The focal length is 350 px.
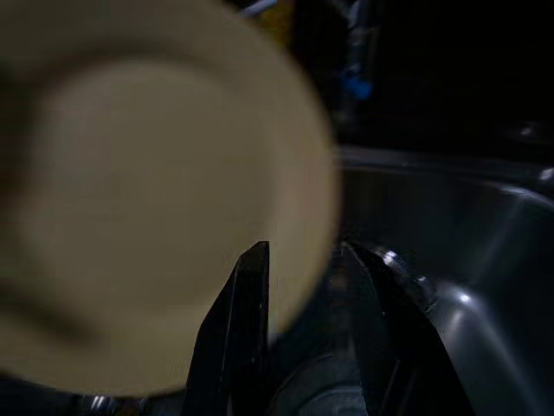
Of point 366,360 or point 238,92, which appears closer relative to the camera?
point 366,360

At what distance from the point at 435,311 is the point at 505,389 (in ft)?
0.379

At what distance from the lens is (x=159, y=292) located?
189mm

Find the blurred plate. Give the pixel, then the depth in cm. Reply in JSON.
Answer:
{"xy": [155, 198], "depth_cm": 18.8}

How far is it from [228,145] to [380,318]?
14.2 cm

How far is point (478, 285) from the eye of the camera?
0.469 meters

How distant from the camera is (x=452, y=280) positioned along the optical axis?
49.0 cm

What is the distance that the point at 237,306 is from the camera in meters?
0.077

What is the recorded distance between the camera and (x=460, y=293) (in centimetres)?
48.7

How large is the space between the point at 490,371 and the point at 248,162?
422 mm

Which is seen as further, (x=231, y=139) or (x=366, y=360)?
(x=231, y=139)

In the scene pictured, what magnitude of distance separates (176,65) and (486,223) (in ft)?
1.373

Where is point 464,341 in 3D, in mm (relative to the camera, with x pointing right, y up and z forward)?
(253, -186, 457)

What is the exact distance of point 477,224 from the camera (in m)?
0.442

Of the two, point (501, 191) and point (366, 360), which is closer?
point (366, 360)

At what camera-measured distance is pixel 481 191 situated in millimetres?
428

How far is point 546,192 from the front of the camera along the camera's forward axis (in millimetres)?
403

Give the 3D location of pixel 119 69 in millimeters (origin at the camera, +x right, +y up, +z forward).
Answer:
(-80, 69, 182)
